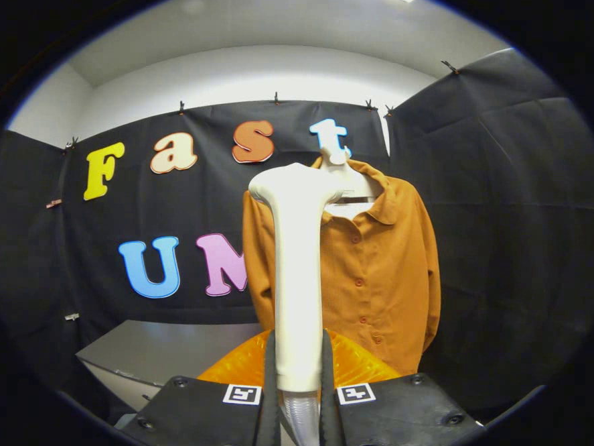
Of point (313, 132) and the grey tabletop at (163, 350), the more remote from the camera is point (313, 132).
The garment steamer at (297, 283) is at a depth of 4.9 in.
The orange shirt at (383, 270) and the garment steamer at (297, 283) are 14.2 in apart.
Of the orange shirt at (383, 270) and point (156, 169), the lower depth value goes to the orange shirt at (383, 270).
